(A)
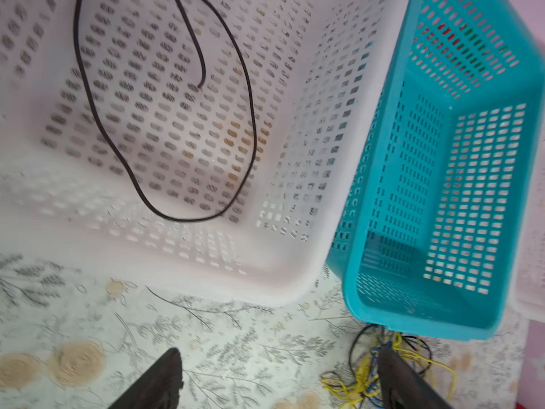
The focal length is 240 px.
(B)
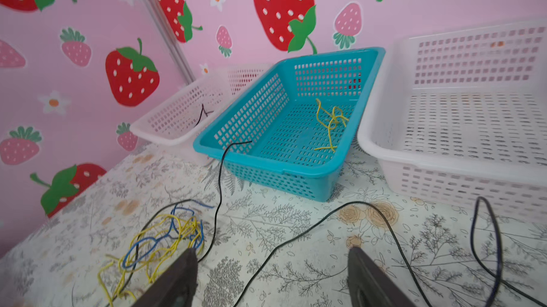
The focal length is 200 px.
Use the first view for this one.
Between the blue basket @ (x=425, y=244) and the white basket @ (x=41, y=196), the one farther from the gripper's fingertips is the blue basket.
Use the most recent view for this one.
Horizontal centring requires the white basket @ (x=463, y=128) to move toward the left.
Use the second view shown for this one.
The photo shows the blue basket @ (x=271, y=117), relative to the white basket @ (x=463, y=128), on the left.
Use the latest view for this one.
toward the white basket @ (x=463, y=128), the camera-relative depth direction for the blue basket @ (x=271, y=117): closer
